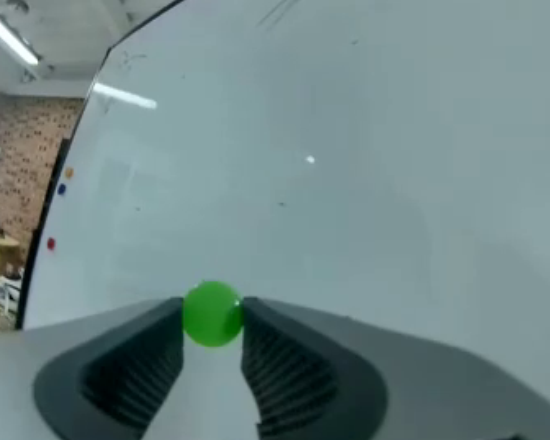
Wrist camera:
Point to a whiteboard.
431,120

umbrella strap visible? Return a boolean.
False

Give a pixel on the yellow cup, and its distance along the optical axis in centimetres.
No yellow cup visible

